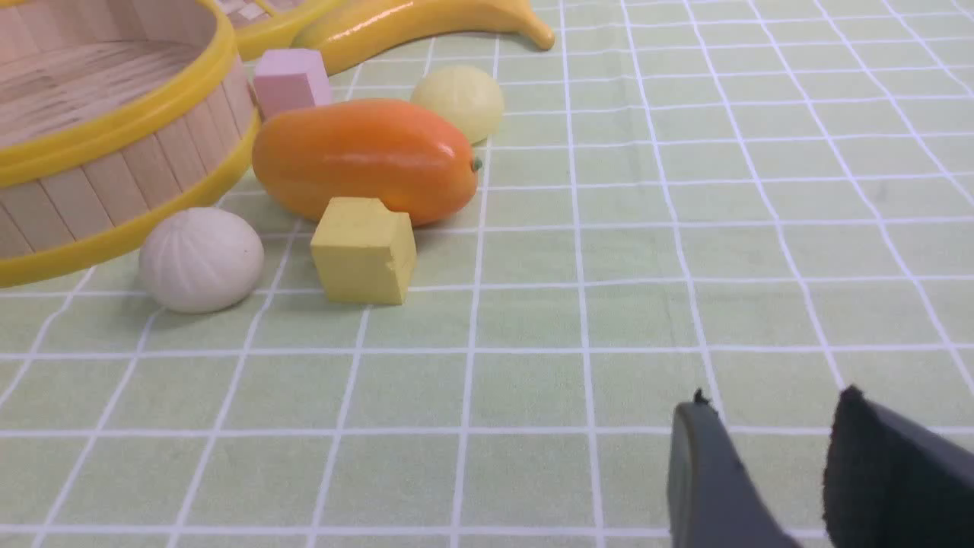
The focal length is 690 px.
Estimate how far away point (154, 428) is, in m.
0.271
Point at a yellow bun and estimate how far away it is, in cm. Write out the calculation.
Location: (459, 102)
Opposite edges: (428, 73), (500, 123)
Span in the image = sqrt((500 - 428)^2 + (123 - 73)^2) = 88 px
True span ≈ 5.1 cm
Distance from the camera = focal length * true span / span in the image = 690 * 5.1 / 88 = 40.0 cm
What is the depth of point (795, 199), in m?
0.351
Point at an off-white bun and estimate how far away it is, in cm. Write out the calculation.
Location: (201, 259)
Opposite edges: (201, 207), (201, 313)
Span in the image = 313 - 207 = 106 px
True span ≈ 4.7 cm
Distance from the camera = focal length * true span / span in the image = 690 * 4.7 / 106 = 30.6 cm
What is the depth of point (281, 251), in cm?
34.4
